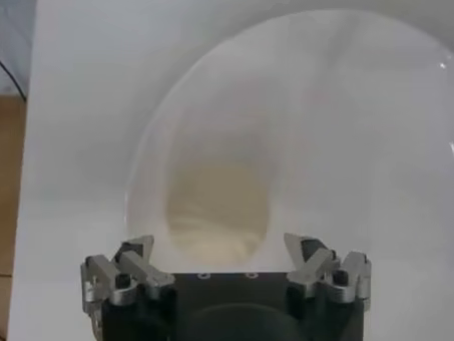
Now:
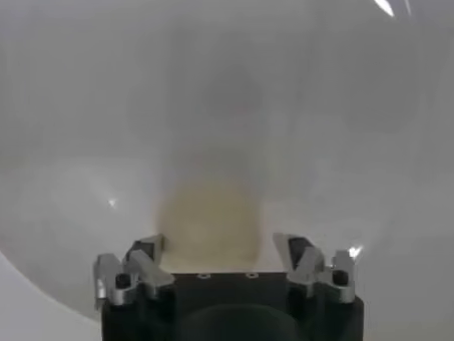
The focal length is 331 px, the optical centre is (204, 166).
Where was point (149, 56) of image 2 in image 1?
[287, 171]
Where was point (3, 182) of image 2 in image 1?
[157, 260]
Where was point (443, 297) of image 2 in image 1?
out of view
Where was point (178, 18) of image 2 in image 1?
[315, 143]
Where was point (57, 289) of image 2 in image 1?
out of view
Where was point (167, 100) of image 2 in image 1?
[295, 207]
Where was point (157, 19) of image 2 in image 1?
[299, 142]
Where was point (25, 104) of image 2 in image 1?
[185, 200]
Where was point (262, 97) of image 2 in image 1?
[373, 211]
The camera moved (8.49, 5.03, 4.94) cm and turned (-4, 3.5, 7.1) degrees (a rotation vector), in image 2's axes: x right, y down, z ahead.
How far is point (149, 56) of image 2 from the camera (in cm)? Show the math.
Same point in image 1: (287, 171)
Lens distortion: small
With the camera's turn undone = (287, 171) rotated by (4, -3.5, -7.1) degrees = (265, 139)
Shift in x = 265 - 149 = 116 px
Pixels from centre = 265 - 204 = 61 px
Depth = (focal length × move right - pixels from centre × move ahead) / shift = (331 × 8.49 - 61 × 4.94) / 116 = (2810.19 - 301.34) / 116 = 2508.85 / 116 = 21.6 cm
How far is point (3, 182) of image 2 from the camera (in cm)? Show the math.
Same point in image 1: (157, 260)
Lens distortion: small
With the camera's turn undone = (157, 260) rotated by (4, -3.5, -7.1) degrees = (148, 243)
Shift in x = 148 - 3 = 145 px
Pixels from centre = 148 - 204 = -56 px
Depth = (focal length × move right - pixels from centre × move ahead) / shift = (331 × 8.49 - (-56) × 4.94) / 145 = (2810.19 - (-276.64)) / 145 = 3086.83 / 145 = 21.3 cm
